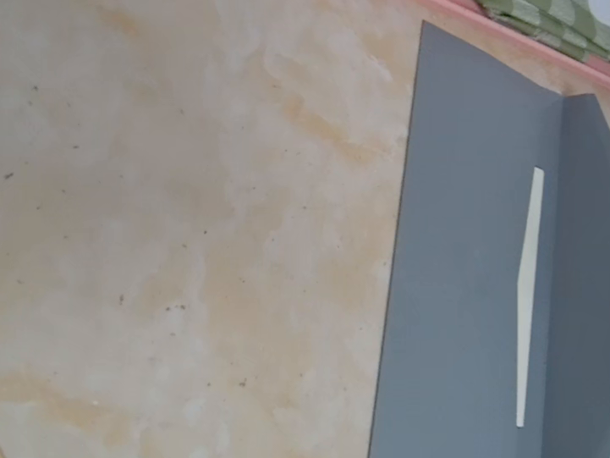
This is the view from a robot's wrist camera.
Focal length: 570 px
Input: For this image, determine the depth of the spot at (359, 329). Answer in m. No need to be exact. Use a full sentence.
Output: Measured from the camera, the spot at (359, 329) is 0.26 m away.
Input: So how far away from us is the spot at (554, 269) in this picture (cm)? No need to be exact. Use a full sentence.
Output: The spot at (554, 269) has a depth from the camera of 34 cm.
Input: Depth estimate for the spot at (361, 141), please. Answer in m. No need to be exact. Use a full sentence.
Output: The camera is separated from the spot at (361, 141) by 0.27 m.
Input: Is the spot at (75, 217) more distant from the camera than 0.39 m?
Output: No.
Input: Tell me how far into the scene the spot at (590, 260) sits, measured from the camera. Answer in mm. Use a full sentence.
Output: Seen from the camera, the spot at (590, 260) lies at a depth of 339 mm.
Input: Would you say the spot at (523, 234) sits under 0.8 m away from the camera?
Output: Yes.
